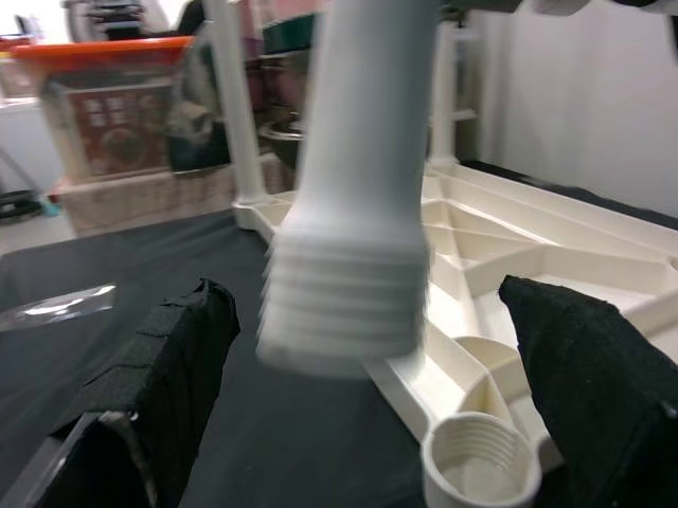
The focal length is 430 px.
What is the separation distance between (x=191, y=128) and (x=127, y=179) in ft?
0.618

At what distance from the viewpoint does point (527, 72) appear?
737 mm

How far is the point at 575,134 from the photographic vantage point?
678 mm

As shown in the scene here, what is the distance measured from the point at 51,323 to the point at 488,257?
0.437 meters

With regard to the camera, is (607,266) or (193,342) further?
(607,266)

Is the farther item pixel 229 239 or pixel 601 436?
pixel 229 239

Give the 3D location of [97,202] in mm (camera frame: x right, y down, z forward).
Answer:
(-554, -119, 968)

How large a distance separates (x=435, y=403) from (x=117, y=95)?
3.241ft

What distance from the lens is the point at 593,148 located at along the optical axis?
2.145 ft

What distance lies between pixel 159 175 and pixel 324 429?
88.7 cm

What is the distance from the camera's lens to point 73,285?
50.6 centimetres

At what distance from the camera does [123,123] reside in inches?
38.22

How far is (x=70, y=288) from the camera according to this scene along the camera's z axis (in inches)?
19.61

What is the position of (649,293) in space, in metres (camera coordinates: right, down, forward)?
(0.272, 0.034, 0.379)

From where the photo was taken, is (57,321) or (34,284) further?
(34,284)

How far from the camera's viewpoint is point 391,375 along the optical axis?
0.961 ft

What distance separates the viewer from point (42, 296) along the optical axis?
485mm

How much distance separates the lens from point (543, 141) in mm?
737

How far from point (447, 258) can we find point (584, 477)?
386mm

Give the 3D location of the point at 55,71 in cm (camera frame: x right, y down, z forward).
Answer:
(-61.4, -39.3, 91.2)

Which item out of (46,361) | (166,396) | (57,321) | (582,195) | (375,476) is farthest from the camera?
(582,195)

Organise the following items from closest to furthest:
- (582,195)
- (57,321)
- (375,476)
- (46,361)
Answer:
1. (375,476)
2. (46,361)
3. (57,321)
4. (582,195)

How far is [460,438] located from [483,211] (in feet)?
1.358
